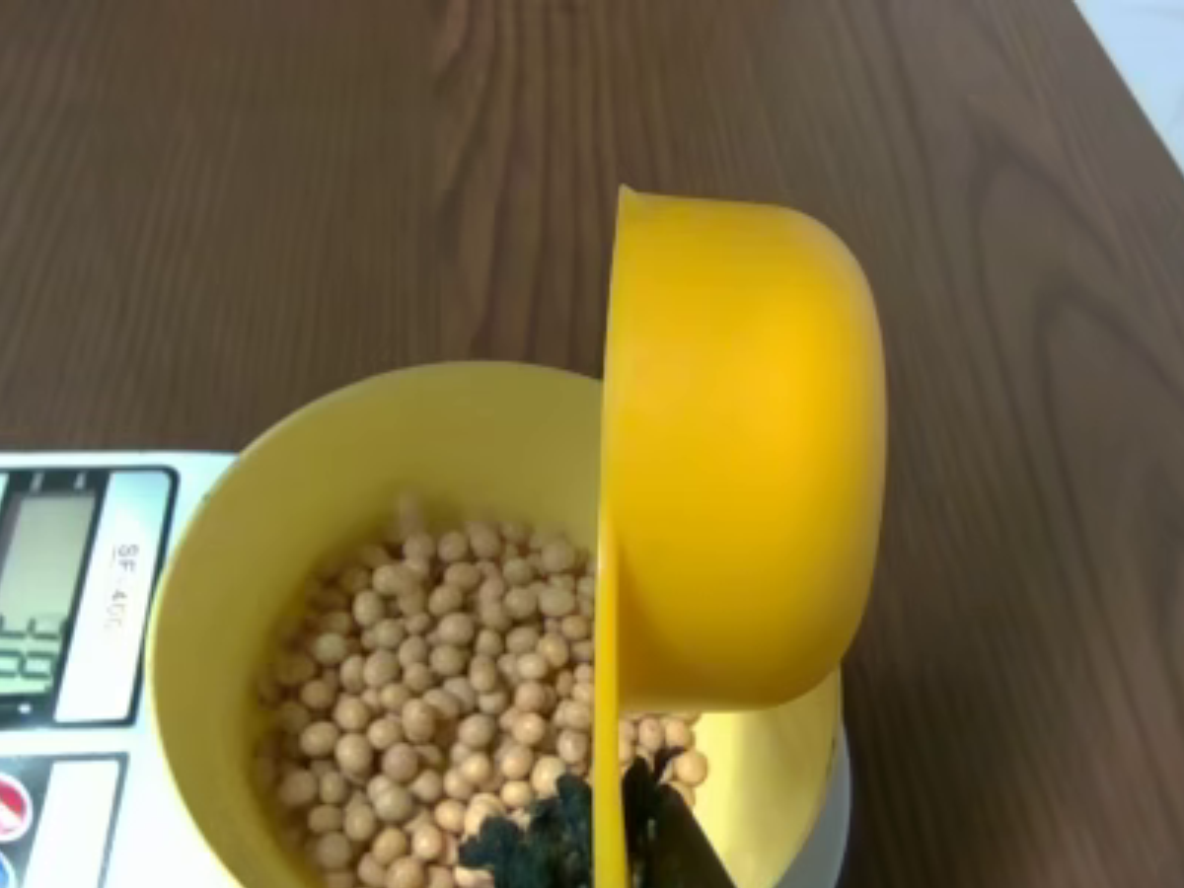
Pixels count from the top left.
the yellow scoop overall length: 0.059 m.
